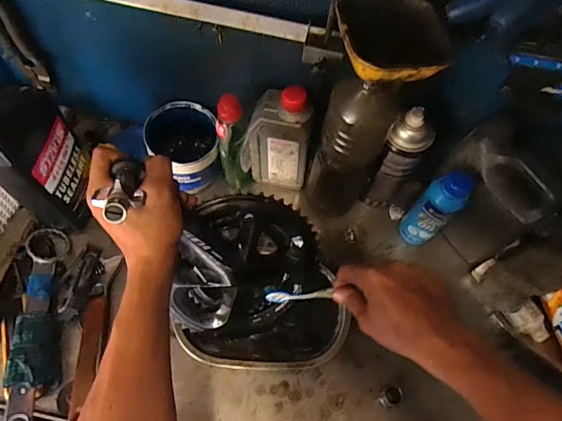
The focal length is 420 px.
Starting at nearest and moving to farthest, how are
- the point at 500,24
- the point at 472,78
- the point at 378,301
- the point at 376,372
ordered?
the point at 500,24
the point at 378,301
the point at 472,78
the point at 376,372

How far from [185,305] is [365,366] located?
9.50 inches

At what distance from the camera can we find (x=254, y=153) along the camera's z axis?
584 millimetres

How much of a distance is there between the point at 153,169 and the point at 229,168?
0.719 ft

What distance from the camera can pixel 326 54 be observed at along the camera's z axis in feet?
1.433

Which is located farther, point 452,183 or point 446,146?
point 446,146

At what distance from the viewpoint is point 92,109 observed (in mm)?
686

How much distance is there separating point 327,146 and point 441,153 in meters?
0.184

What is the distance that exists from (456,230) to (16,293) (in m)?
0.602

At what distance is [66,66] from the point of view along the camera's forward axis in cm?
59.8

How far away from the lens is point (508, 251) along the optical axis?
2.017 feet

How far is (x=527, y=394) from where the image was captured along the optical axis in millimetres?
358

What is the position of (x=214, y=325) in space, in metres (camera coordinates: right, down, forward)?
(-0.080, 0.137, 0.506)

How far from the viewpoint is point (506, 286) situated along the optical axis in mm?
550

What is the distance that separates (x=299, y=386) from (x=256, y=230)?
20.4cm

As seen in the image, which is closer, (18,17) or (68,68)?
(18,17)

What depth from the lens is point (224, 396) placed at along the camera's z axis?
0.510m

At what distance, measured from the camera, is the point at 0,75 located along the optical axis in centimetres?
62.1

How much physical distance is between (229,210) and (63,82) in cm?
36.2

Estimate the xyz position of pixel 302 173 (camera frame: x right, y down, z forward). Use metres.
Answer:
(0.030, -0.053, 0.603)

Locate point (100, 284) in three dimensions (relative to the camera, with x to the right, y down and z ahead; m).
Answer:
(-0.238, 0.098, 0.557)

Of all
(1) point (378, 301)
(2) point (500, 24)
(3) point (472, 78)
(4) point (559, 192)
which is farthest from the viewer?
(4) point (559, 192)

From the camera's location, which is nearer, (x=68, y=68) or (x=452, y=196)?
(x=452, y=196)
